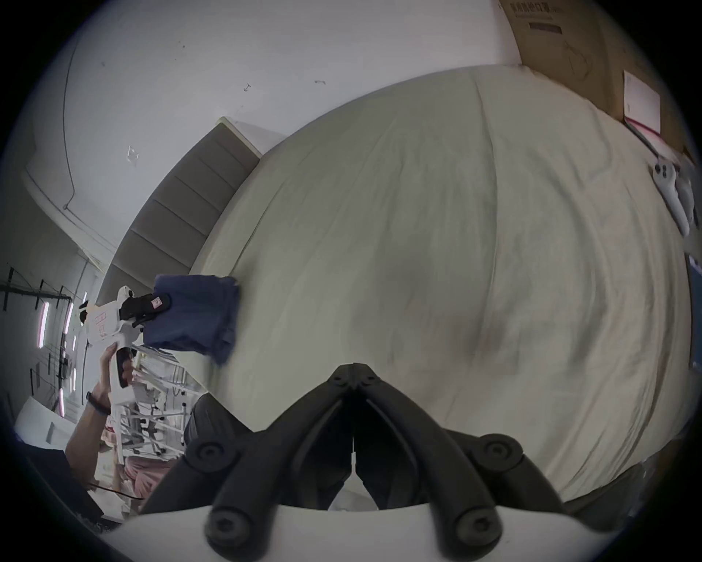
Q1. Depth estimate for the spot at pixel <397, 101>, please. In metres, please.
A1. Roughly 0.458m.

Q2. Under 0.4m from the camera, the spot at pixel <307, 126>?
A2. No.

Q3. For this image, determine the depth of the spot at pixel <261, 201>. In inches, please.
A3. Roughly 21.2in.

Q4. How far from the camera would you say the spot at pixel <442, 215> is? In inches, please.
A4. Roughly 8.1in.

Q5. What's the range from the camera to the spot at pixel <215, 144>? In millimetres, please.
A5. Roughly 801mm.

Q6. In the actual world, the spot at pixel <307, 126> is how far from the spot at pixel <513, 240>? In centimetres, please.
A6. Roughly 105.4cm.

